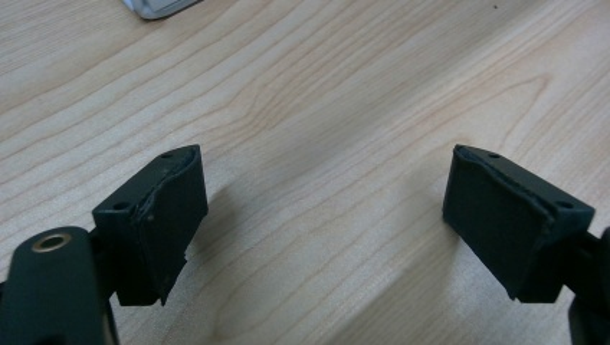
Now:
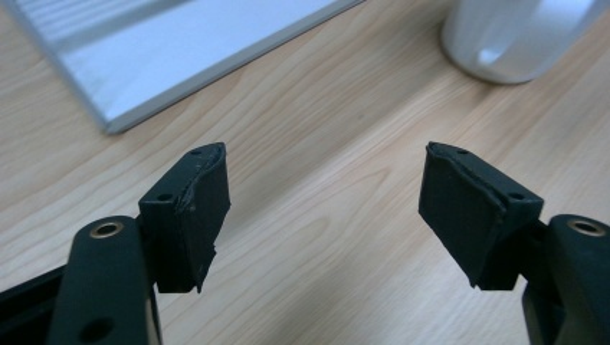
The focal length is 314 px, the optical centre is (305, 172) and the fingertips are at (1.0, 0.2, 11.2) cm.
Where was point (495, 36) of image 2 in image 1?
out of view
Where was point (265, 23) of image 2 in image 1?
out of view
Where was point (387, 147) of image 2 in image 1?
[541, 47]
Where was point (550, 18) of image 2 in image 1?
out of view
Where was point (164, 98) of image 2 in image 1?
out of view
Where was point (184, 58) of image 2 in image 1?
out of view
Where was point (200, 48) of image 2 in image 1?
out of view
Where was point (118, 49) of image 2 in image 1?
out of view
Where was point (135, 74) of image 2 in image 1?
out of view
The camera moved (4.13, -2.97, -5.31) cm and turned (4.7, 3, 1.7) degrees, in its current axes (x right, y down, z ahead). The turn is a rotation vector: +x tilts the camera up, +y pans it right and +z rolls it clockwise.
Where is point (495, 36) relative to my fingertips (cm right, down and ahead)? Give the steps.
Same point in image 1: out of view, so can't triangulate
Depth ≈ 20.0 cm
Right of the camera ≈ 12.3 cm
Down from the camera ≈ -8.8 cm
From the fingertips = (right, down, depth) − fingertips = (12.3, -8.8, 20.0) − (1.0, 0.2, 11.2) = (11.3, -9.0, 8.8) cm
Between the fingers? no
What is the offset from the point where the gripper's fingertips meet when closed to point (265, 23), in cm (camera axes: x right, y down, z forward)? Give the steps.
Same point in image 1: out of view, so can't triangulate
Depth ≈ 22.6 cm
Right of the camera = (x − centre x) × depth ÷ focal length = (265 − 305) × 22.6 ÷ 314 = -2.9 cm
Down from the camera = (y − centre y) × depth ÷ focal length = (23 − 172) × 22.6 ÷ 314 = -10.7 cm
From the fingertips = (right, down, depth) − fingertips = (-2.9, -10.7, 22.6) − (1.0, 0.2, 11.2) = (-3.9, -10.9, 11.4) cm
Between the fingers? no
